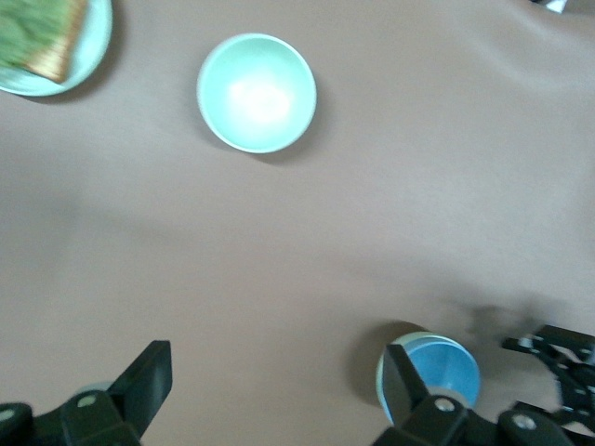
Give the 3D distance separating point (87, 278) and point (300, 254). Measure in m. Roughly is fine.
Around 0.29 m.
need distance point (265, 66) to point (221, 121)
Measure in m. Roughly is fine.
Around 0.09 m.
Tell me the distance from the viewpoint to point (337, 240). Measure in m. Roughly is fine.
Around 0.50 m.
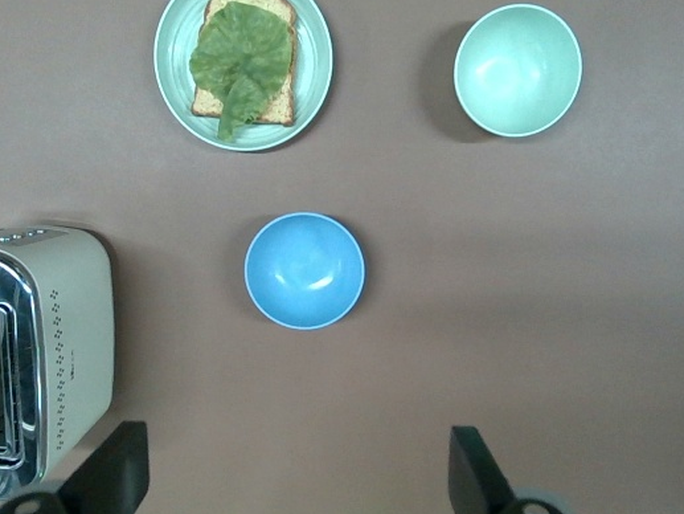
Give the 3D distance separating point (515, 273) and point (614, 153). Measure in m. Roughly is fine.
Around 0.18 m.
need distance point (8, 372) to point (240, 441)
Measure in m. Roughly is fine.
Around 0.30 m.
Tell me the distance from the viewpoint to point (216, 66). Measure in m. Roughly is fine.
Around 0.56 m.
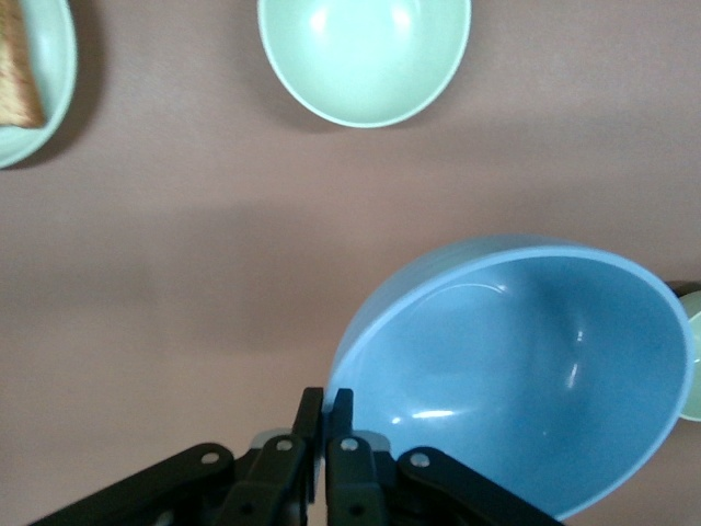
Give the 3D distance separating point (320, 335) and point (62, 318). Measure in m. Roughly is fine.
Around 0.23 m.
need distance point (501, 20) to point (642, 197)
Measure in m. Roughly is fine.
Around 0.20 m.
Tell me the distance from the viewpoint to point (58, 226). Measure in m. Roughly is fine.
Around 0.35 m.
